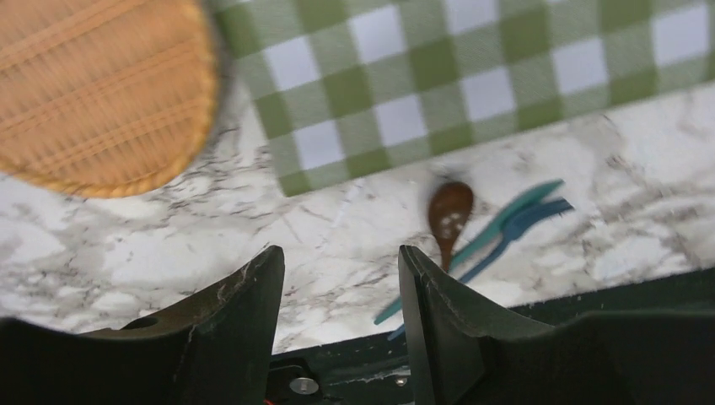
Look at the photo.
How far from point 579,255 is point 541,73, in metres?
About 0.161 metres apart.
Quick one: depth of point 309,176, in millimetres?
Looks like 221 millimetres.
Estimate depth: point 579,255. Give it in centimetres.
28.7 centimetres, roughly.
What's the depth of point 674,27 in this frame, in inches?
It's roughly 7.4 inches from the lens.
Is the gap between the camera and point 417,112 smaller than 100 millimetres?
Nope
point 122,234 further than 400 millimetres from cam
Nope
